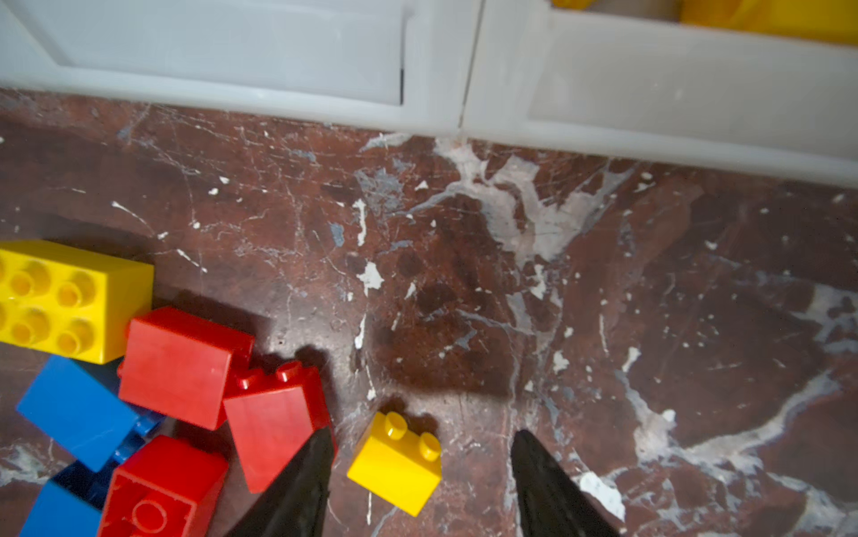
- Can you tell how far the yellow six-stud brick @ (60,302) is from the camera? Report lengths in centimeters. Tell me briefly.
- Looks like 10.1 cm.
- Can you estimate how wide the small yellow two-stud brick @ (394,464) actually is? Report lengths in centimeters. Tell me briefly.
- Around 3.3 cm across.
- Taking depth into account, what's the distance between the small yellow two-stud brick @ (394,464) and the yellow six-stud brick @ (60,302)? Report lengths in centimeters. Tell me briefly.
- Best guess: 12.6 cm.
